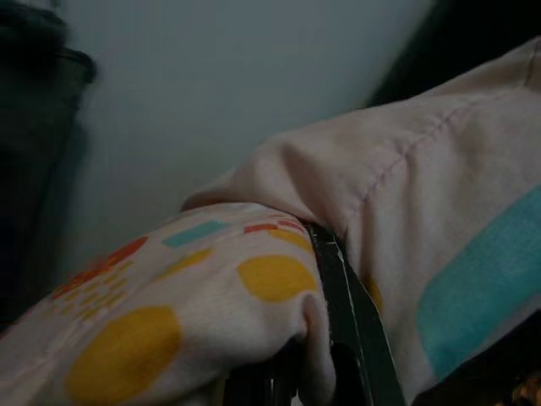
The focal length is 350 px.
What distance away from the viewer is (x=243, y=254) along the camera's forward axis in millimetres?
66

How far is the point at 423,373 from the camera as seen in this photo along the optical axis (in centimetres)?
7.1

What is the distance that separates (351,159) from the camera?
0.101m

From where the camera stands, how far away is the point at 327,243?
0.085 metres

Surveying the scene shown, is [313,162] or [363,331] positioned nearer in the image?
[363,331]

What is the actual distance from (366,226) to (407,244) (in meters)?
0.011

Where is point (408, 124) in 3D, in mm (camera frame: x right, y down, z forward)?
(42, -24, 107)

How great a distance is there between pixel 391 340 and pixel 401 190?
0.124 feet

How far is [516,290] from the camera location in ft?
0.241

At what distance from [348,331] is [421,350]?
2.0cm

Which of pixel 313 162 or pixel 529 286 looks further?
pixel 313 162

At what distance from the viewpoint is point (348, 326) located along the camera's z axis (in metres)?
0.065

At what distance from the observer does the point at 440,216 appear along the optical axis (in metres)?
0.084

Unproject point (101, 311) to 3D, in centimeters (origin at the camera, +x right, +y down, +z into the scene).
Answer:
(-4.3, 2.8, 8.6)

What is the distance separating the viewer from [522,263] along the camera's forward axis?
0.244 ft

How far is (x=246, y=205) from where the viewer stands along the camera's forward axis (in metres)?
0.115

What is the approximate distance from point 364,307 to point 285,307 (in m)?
0.018

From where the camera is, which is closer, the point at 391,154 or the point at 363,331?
the point at 363,331

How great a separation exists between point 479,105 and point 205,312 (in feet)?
0.320

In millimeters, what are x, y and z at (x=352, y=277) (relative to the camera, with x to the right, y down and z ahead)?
(16, 16, 72)

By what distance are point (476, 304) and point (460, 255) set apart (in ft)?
0.036
